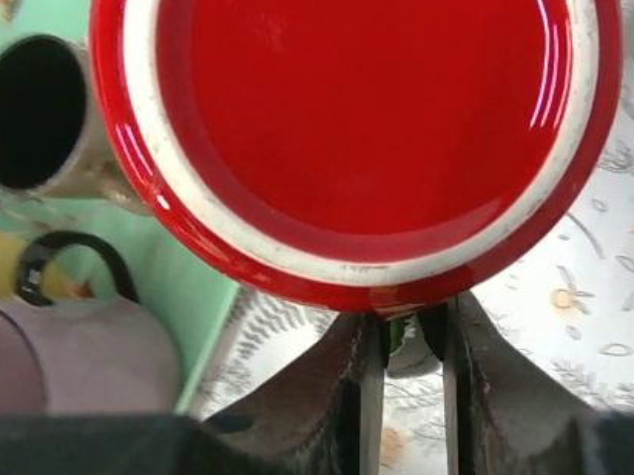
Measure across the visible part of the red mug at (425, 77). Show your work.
True size ~ 7.7 cm
Opposite edges: (96, 77), (620, 77)
Size in the image = 620 - 96 = 524 px
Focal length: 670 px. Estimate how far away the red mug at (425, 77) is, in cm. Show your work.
Distance from the camera = focal length * true size / size in the image = 670 * 7.7 / 524 = 9.8 cm
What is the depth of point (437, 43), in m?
0.10
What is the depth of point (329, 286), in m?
0.10
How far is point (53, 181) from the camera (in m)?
0.26
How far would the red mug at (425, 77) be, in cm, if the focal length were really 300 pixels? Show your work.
Distance from the camera = focal length * true size / size in the image = 300 * 7.7 / 524 = 4.4 cm
